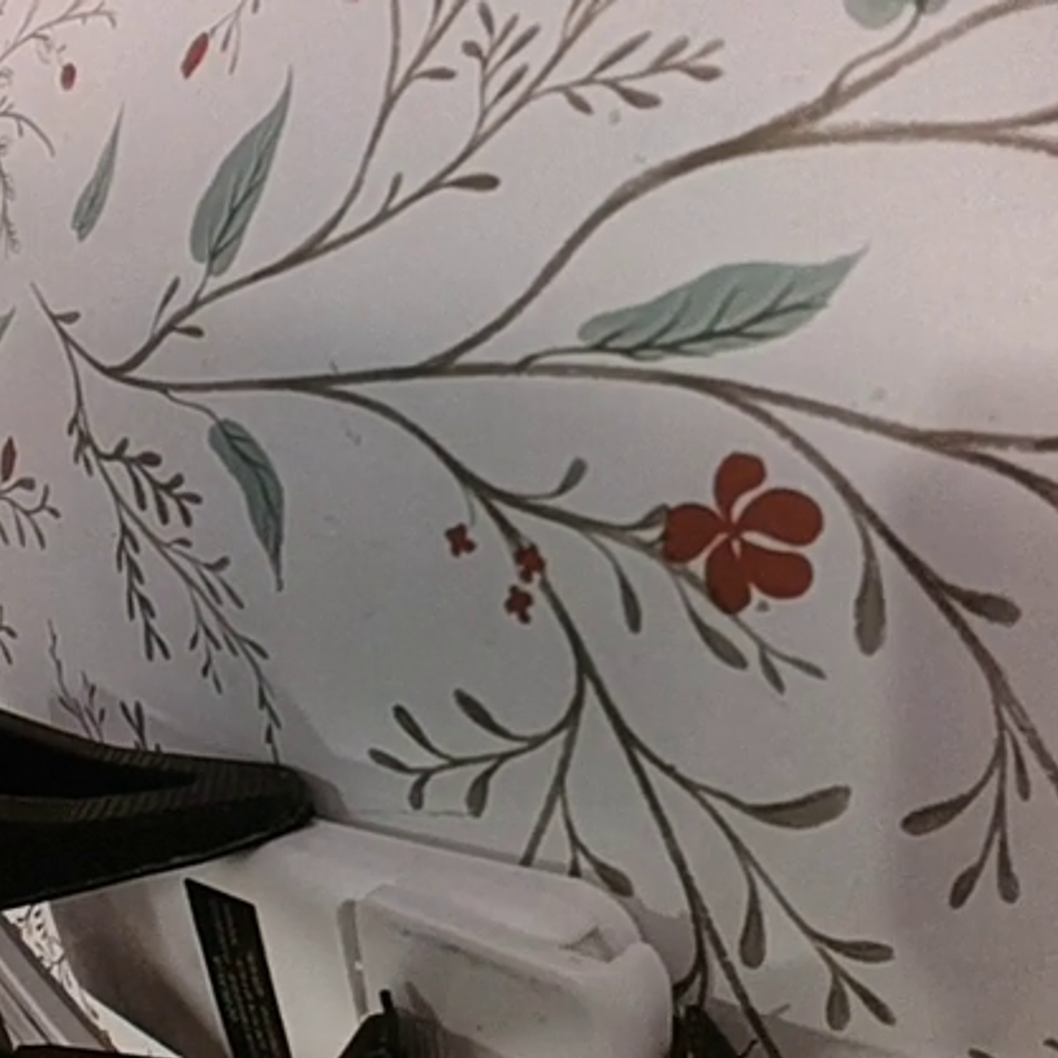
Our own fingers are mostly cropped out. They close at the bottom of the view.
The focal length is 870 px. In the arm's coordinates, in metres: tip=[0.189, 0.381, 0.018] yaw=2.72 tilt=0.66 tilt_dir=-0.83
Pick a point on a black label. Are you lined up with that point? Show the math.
Black label: pixel (227, 924)
Going straight down, the gripper lands at: (532, 1046)
Offset right in the picture ≈ -0.048 m
Offset up in the picture ≈ 0.004 m
Picture right, in the arm's axes = (cos(yaw), sin(yaw)) = (cos(2.72), sin(2.72)) = (-0.912, 0.409)
Picture up, in the arm's axes = (-sin(yaw), cos(yaw)) = (-0.409, -0.912)
Move = offset right × picture right + offset up × picture up = -0.048 × (-0.912, 0.409) + 0.004 × (-0.409, -0.912) = (0.042, -0.023) m
New position = tip + move = (0.189, 0.381) + (0.042, -0.023) = (0.231, 0.358) m
Distance to move = √(0.042² + (-0.023)²) = 0.048 m
Lined up (within 0.02 m)? 0.048 ≥ 0.02, so no
